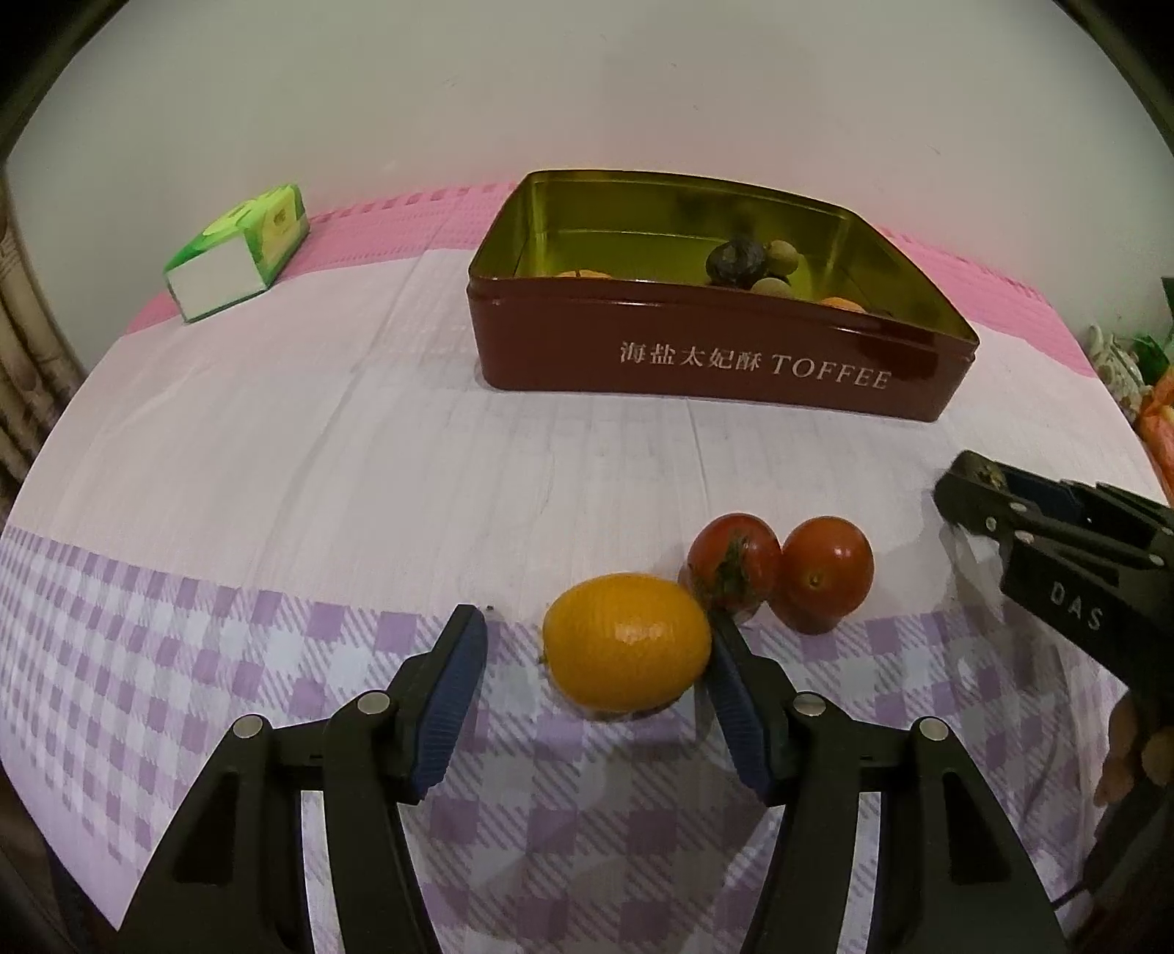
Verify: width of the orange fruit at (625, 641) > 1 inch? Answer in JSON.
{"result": true}
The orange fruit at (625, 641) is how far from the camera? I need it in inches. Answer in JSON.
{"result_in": 4}
